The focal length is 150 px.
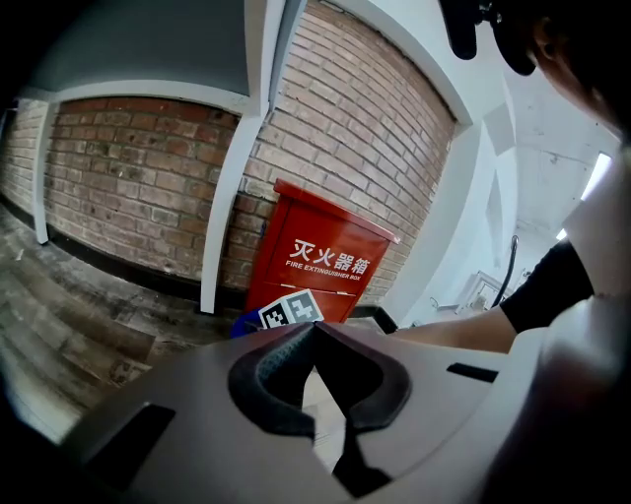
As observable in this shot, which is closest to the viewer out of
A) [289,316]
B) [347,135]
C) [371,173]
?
[289,316]

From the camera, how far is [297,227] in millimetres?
299

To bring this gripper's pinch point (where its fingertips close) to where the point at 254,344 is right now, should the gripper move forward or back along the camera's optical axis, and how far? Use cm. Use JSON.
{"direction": "back", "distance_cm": 3.9}

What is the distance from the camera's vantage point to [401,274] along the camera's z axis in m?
0.845

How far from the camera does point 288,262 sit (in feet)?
1.067

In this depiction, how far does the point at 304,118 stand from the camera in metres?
0.391

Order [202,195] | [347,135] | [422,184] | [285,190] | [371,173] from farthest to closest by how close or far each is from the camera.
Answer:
[422,184]
[371,173]
[347,135]
[202,195]
[285,190]

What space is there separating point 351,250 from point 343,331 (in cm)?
28.7

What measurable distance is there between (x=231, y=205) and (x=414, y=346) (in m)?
0.468

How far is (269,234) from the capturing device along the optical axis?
289 mm

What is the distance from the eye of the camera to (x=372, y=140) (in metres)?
0.489

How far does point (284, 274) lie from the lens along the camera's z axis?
335 millimetres

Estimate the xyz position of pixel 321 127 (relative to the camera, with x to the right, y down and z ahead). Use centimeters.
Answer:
(2.2, -42.0, 41.9)

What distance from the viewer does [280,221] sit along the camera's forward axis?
28.5 centimetres

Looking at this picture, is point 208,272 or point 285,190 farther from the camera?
point 208,272

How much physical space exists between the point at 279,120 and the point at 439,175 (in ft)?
2.962

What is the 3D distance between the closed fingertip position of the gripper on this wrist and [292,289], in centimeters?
26.2

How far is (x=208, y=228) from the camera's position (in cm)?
37.0

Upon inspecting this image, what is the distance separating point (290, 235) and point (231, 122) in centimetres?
40.8

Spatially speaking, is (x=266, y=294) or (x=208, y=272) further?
(x=208, y=272)

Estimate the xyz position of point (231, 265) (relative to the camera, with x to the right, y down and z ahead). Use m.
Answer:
(-0.310, 0.053, 0.505)

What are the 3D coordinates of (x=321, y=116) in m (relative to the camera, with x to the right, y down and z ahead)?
(0.022, -0.456, 0.403)

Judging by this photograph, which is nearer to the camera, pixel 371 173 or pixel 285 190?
pixel 285 190

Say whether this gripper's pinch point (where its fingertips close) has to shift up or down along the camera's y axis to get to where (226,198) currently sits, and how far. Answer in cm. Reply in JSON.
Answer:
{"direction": "up", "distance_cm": 19.7}

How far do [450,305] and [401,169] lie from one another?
92.11 inches

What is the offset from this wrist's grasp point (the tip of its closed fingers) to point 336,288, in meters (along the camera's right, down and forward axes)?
(0.052, 0.053, 0.297)

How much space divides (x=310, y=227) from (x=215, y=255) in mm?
316
